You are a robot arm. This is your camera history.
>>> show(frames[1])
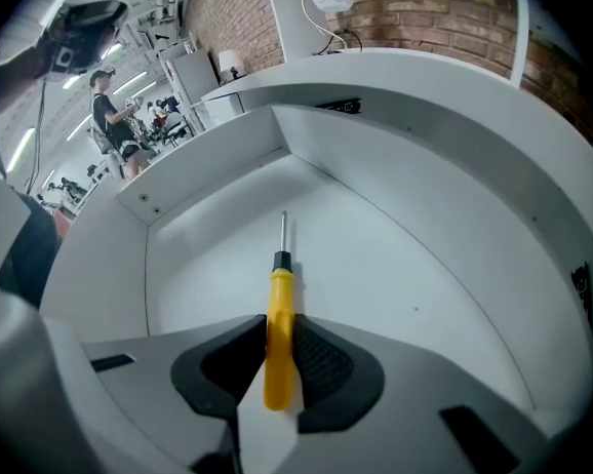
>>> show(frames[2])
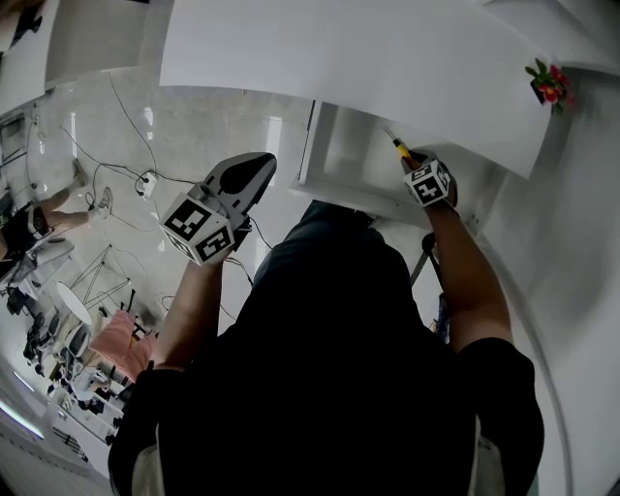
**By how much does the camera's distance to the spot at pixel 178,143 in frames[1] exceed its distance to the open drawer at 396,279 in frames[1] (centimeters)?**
266.9 cm

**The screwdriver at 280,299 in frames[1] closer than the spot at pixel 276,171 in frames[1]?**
Yes

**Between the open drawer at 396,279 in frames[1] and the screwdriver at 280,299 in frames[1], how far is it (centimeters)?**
9.7 cm

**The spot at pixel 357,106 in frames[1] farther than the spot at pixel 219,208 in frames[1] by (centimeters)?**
9.6 cm

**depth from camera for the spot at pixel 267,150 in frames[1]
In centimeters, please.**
25.6 cm

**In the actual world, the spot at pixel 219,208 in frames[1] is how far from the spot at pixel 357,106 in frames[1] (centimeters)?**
38.3 cm

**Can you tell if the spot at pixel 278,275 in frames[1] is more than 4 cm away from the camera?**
Yes

